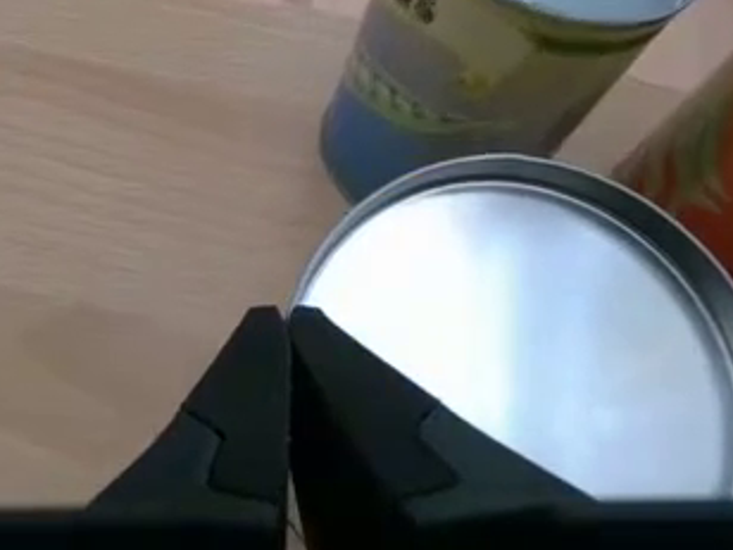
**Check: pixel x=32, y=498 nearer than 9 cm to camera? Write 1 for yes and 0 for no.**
0

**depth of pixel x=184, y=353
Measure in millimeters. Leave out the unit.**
211

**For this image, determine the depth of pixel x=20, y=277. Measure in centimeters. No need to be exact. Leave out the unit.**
21

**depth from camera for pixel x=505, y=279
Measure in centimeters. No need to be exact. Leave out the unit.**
13

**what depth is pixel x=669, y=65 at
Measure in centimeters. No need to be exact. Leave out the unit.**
37

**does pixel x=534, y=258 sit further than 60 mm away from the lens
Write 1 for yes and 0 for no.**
1

